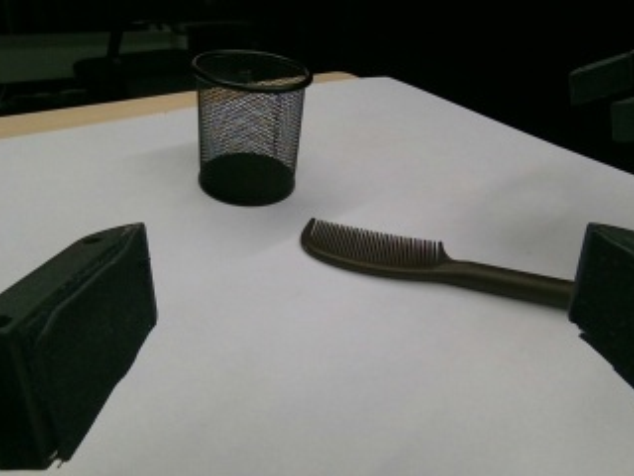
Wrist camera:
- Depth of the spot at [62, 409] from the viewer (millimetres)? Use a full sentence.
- The depth of the spot at [62, 409] is 65 millimetres.
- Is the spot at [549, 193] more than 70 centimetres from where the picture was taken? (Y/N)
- N
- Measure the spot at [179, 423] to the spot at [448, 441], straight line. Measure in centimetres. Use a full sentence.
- The actual distance between the spot at [179, 423] and the spot at [448, 441] is close to 12.9 centimetres.
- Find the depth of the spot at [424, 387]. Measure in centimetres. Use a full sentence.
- Measured from the camera, the spot at [424, 387] is 23.2 centimetres away.
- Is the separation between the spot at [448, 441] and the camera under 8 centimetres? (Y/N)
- N
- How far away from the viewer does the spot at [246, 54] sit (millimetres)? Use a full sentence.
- The camera sees the spot at [246, 54] at a depth of 354 millimetres.
